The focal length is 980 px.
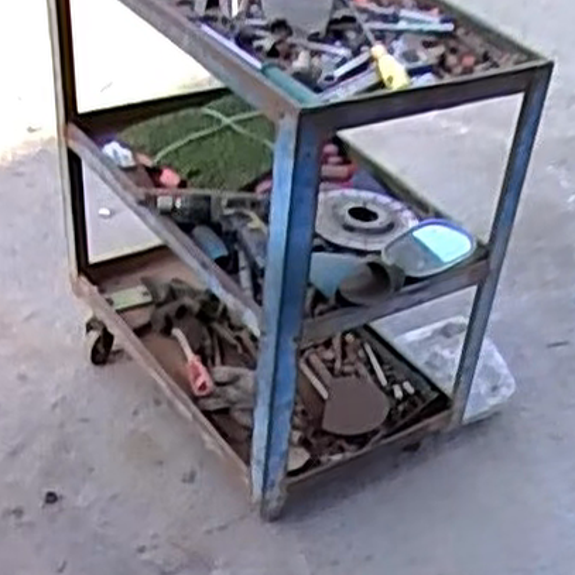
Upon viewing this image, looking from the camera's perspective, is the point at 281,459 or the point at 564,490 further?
the point at 564,490

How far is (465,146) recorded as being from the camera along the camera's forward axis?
8.688 feet

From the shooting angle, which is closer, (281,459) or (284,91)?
(284,91)

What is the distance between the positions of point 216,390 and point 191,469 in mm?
135

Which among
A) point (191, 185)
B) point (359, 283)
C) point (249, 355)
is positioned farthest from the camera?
point (249, 355)

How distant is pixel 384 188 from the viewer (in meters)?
1.61

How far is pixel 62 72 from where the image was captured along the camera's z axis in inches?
66.35

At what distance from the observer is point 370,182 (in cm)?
161.8

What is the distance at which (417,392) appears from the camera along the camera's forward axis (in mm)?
1615

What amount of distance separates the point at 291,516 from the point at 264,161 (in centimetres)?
56.2

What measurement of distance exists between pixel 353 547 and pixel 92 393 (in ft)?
2.05

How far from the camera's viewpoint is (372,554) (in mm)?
1421

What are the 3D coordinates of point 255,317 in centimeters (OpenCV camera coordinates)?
(-4.1, 3.9, 128.5)

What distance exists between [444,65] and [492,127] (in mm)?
1590

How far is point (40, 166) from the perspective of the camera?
2551mm

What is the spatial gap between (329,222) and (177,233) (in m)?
0.23

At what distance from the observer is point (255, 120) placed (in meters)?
1.70

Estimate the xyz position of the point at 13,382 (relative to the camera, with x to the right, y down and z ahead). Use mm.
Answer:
(-499, 176, 1857)

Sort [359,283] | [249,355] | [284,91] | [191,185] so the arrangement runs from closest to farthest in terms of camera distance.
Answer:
[284,91]
[359,283]
[191,185]
[249,355]

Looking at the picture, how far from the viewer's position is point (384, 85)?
117.5cm

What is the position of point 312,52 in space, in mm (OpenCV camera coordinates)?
(34, -291, 1251)

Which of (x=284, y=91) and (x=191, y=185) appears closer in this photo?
(x=284, y=91)

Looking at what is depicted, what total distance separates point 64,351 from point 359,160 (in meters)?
0.68
